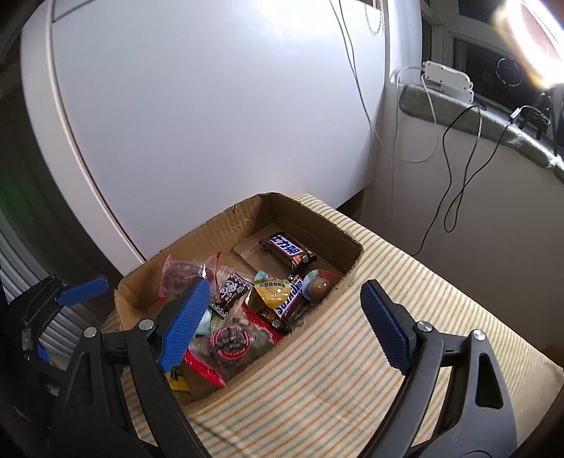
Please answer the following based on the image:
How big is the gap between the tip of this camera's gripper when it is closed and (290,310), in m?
0.104

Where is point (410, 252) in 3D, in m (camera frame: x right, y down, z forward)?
(0.408, 0.093, 0.615)

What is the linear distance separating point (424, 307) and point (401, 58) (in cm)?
60.4

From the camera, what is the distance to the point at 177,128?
21.7 centimetres

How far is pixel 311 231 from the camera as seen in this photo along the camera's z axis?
0.952 ft

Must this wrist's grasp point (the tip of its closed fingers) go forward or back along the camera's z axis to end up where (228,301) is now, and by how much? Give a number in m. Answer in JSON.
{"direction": "forward", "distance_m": 0.075}

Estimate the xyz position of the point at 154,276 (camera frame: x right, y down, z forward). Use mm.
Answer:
(-163, 66, 237)

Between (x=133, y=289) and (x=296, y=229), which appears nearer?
(x=133, y=289)

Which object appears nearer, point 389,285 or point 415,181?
point 389,285

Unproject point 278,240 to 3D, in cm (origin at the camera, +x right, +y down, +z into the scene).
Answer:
(-0.6, 2.1, 28.6)

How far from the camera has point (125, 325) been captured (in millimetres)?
170

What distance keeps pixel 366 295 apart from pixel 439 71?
58.1 centimetres

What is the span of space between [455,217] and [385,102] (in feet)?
1.144

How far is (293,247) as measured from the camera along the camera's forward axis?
0.878ft

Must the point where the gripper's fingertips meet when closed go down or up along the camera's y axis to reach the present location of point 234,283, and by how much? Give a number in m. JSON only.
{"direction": "down", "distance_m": 0.026}

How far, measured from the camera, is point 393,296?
0.778 feet

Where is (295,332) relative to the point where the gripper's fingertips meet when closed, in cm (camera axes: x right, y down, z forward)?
(0.9, 5.4, 3.8)

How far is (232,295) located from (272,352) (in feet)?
0.241

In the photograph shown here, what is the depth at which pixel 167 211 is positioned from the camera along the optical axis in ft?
0.862

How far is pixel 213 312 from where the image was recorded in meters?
0.201

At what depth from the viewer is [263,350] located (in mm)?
163

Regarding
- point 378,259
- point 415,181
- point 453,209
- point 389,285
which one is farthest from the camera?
point 415,181

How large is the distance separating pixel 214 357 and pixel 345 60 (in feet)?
1.587

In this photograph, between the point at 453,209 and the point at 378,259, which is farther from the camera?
the point at 453,209

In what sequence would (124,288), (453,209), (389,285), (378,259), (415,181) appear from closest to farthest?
(124,288)
(389,285)
(378,259)
(453,209)
(415,181)

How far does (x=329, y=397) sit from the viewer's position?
0.536 ft

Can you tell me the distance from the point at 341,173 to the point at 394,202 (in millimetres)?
226
